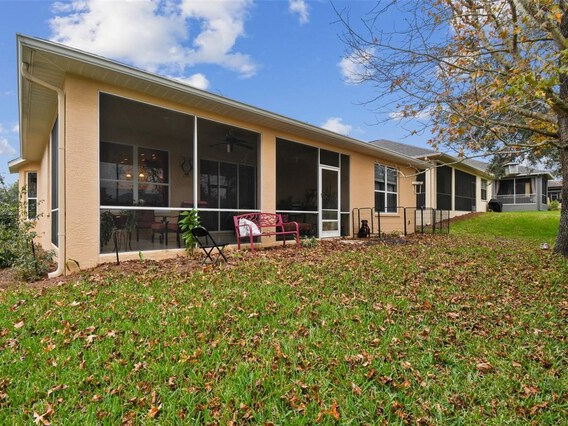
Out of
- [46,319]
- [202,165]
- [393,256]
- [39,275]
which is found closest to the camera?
[46,319]

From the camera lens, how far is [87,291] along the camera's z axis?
460cm

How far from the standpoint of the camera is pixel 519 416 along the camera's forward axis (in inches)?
91.1

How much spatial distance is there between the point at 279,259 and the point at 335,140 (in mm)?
5276

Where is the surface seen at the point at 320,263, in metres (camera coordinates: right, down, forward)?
(0.68, 0.94, 6.43)

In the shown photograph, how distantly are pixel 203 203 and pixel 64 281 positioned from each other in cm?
396

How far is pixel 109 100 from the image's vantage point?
6.60 m

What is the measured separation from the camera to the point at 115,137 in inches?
342

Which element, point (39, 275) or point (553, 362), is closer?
point (553, 362)

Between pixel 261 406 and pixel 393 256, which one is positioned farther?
pixel 393 256

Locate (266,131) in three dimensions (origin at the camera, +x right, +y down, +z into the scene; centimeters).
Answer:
(-47, -217, 916)

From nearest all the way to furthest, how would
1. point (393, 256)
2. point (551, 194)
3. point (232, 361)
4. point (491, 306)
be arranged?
point (232, 361) → point (491, 306) → point (393, 256) → point (551, 194)

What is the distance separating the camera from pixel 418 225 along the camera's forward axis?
668 inches

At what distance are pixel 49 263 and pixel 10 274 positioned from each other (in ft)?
2.18

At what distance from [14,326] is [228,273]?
9.12ft

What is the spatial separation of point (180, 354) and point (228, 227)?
605 cm

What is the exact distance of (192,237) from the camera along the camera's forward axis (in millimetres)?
6974

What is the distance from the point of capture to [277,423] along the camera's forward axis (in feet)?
7.23

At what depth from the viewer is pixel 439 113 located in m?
7.98

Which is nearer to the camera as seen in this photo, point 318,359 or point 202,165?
point 318,359

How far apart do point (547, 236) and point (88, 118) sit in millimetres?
16151

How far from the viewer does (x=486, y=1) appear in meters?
6.63

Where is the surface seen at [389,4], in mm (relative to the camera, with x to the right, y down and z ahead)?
(1926, -3812, 6317)
